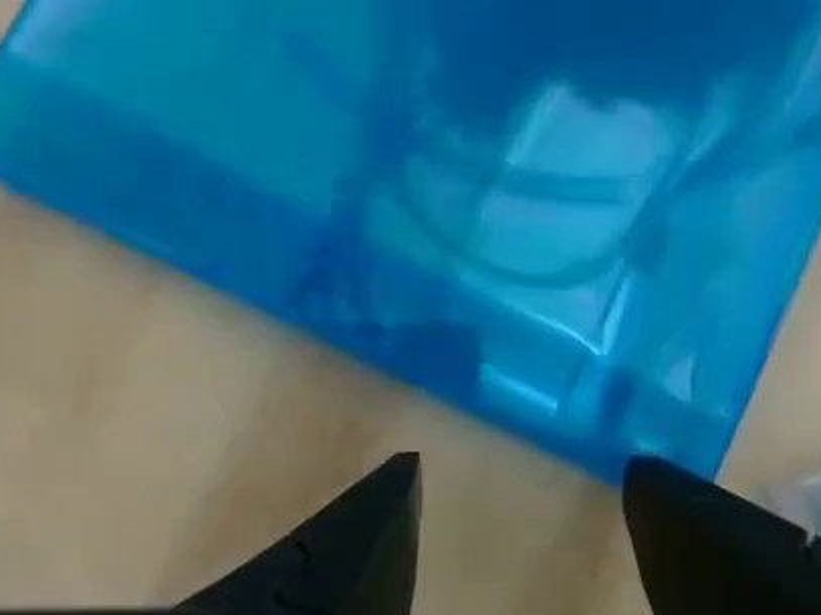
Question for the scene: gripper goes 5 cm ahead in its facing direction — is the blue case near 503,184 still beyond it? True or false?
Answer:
false
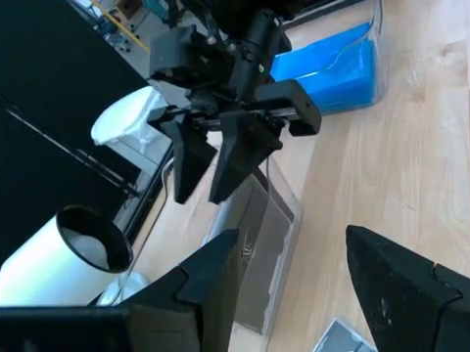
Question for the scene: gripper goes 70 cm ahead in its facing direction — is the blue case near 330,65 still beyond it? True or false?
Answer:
false
